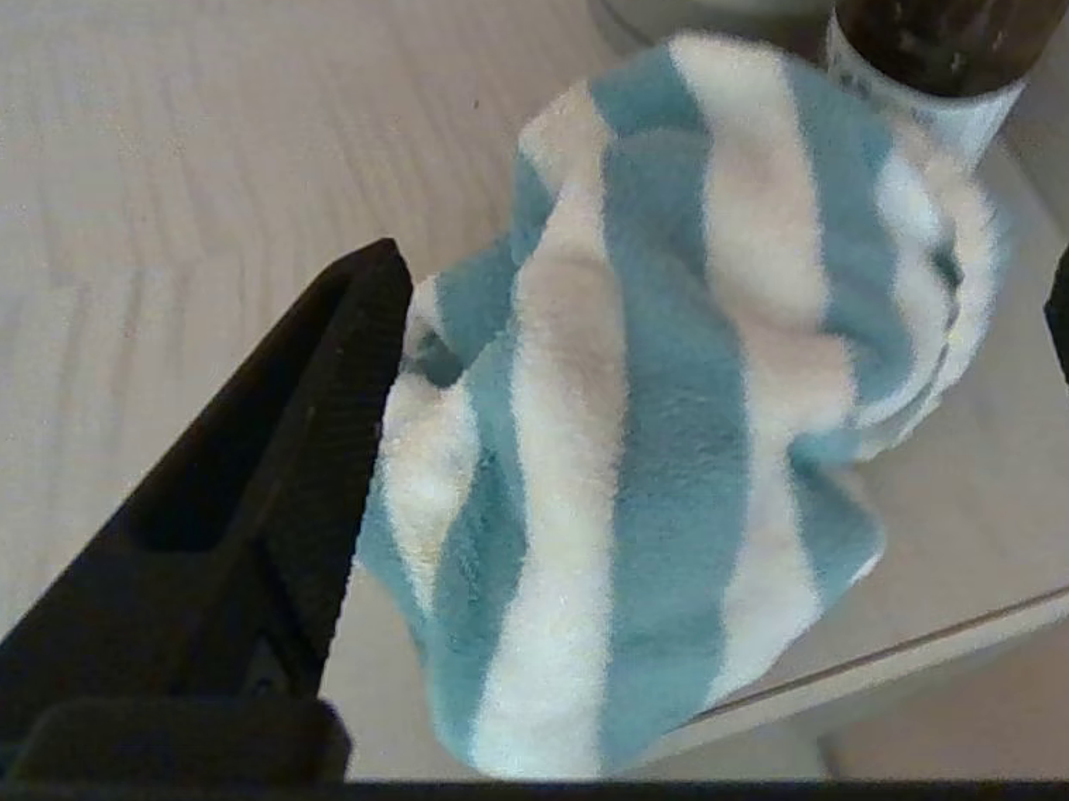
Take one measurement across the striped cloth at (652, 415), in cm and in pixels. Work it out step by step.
Actual span ≈ 19.5 cm
Endpoints: (453, 753), (843, 92)
Span in pixels = √((843 - 453)² + (753 - 92)²) = 767 px
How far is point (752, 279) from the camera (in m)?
0.212
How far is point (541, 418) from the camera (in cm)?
19.9
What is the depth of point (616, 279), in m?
0.215
